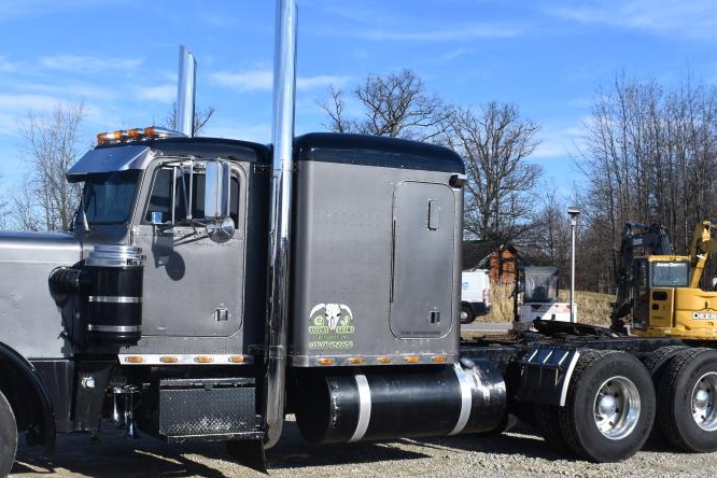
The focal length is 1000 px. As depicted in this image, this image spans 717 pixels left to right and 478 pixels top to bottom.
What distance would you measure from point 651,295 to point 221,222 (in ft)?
51.9

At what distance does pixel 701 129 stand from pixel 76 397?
159 ft

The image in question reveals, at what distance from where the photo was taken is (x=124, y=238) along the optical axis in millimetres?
7518

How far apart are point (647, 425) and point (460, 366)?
2130 mm

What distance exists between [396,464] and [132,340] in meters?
3.17

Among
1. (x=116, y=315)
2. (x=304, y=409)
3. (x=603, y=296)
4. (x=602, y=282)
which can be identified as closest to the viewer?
(x=116, y=315)

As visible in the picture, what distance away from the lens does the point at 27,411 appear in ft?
24.3

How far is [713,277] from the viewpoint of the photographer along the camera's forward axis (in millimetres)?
28089

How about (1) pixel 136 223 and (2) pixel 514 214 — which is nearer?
(1) pixel 136 223

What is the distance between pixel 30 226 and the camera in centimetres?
3298

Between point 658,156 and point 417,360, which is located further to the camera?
point 658,156

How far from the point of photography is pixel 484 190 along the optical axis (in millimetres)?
64085

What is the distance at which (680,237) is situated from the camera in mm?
50491

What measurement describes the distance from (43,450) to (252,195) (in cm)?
338

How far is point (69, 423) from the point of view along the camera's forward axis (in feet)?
23.9

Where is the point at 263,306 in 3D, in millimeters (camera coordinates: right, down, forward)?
(-762, 537, 7957)

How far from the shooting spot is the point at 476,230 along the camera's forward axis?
6174cm

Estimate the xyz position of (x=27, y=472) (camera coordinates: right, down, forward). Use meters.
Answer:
(-2.81, 1.97, 8.25)

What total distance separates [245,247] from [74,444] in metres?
3.24

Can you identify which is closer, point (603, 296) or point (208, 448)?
point (208, 448)

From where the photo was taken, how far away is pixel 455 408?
29.0ft

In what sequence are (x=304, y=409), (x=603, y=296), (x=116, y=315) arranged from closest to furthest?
1. (x=116, y=315)
2. (x=304, y=409)
3. (x=603, y=296)

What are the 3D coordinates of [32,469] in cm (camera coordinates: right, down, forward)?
(-280, 198, 836)
